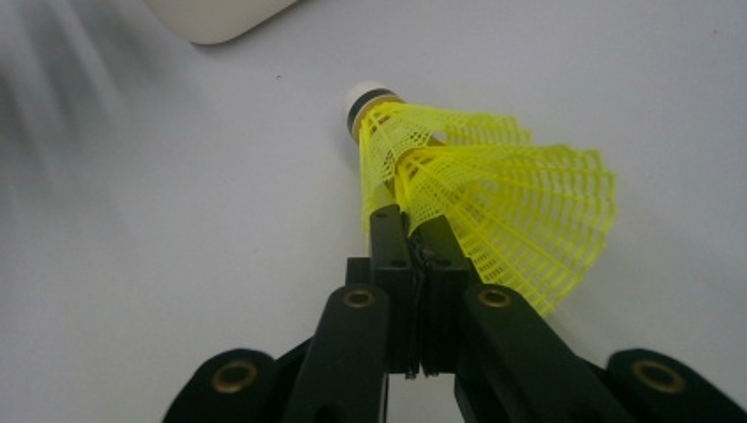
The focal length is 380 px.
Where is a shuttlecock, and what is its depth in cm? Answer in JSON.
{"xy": [458, 189], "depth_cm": 14.7}
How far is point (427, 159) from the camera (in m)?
0.126
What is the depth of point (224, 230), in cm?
17.4
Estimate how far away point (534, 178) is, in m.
0.142
